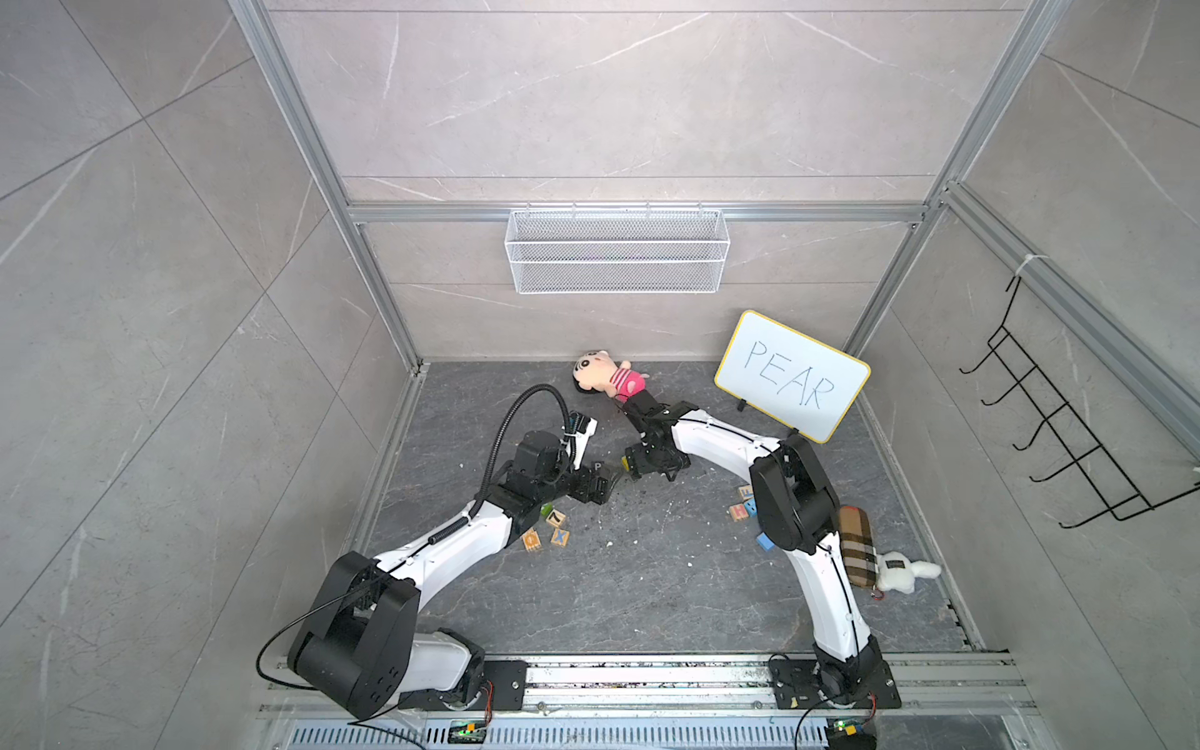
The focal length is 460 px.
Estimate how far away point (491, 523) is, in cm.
58.3
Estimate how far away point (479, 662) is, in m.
0.671
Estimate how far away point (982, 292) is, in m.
0.852
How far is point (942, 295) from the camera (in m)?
0.954
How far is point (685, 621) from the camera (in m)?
0.820
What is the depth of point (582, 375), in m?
1.115
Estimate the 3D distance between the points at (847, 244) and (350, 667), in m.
1.131
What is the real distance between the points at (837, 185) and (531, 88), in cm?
61.3
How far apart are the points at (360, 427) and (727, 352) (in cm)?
87.2
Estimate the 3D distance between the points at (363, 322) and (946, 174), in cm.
125.5
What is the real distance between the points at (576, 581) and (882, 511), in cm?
65.2
